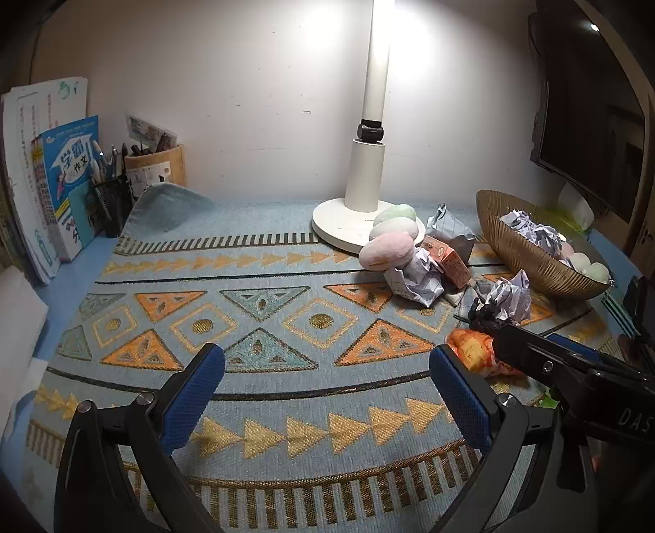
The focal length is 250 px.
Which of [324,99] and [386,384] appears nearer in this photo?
[386,384]

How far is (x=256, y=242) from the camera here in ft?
0.976

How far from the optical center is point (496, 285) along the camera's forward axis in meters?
0.198

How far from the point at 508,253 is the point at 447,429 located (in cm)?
22.0

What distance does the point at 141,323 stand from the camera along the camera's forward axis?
0.180 m

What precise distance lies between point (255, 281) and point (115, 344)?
15.2cm

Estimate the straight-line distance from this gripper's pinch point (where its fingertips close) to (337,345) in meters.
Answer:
0.059

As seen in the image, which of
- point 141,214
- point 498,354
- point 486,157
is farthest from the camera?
point 486,157

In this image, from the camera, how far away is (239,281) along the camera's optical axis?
0.239 meters

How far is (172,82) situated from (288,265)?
34.9 centimetres

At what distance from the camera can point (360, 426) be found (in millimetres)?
134

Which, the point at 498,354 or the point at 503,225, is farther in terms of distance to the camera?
the point at 503,225

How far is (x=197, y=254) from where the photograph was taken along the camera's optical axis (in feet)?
0.890

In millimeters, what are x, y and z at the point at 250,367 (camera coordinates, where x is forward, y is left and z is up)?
(164, 52, -66)

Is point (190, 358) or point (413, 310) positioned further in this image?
point (413, 310)

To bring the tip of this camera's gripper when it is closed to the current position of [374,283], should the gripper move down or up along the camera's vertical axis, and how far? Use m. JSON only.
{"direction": "up", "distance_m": 0.025}

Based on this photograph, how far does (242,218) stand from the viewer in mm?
351

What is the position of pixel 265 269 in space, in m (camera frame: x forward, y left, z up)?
(0.256, 0.061, 0.004)

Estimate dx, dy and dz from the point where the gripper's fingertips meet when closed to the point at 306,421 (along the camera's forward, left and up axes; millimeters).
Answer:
(5, 11, -56)

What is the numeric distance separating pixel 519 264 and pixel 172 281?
1.285 ft

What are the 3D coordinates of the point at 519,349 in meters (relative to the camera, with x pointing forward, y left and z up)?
(0.088, -0.092, -0.036)

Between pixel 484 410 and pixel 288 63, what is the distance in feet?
1.392

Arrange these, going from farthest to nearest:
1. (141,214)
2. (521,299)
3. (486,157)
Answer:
(486,157) → (141,214) → (521,299)

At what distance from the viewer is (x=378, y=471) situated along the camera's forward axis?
10.9 centimetres

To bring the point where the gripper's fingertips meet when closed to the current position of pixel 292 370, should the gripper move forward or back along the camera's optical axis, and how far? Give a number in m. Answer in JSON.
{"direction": "forward", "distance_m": 0.035}

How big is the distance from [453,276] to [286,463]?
0.210 metres

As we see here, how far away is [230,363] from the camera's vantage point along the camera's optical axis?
0.164 m
